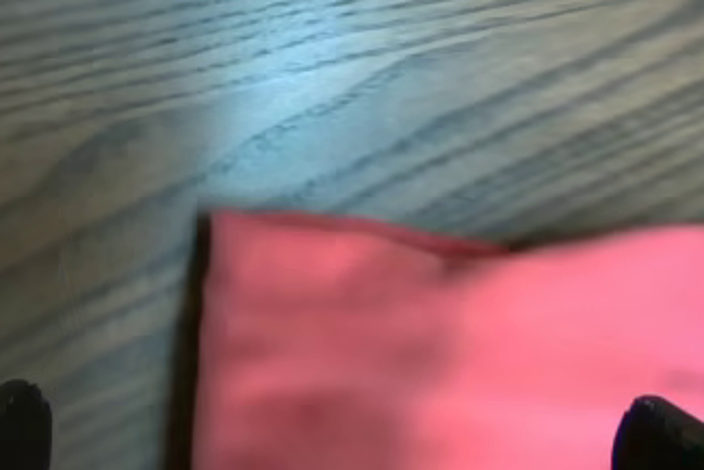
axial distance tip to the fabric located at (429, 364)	75 millimetres
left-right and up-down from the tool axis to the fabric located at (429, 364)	right 25 millimetres and down 56 millimetres
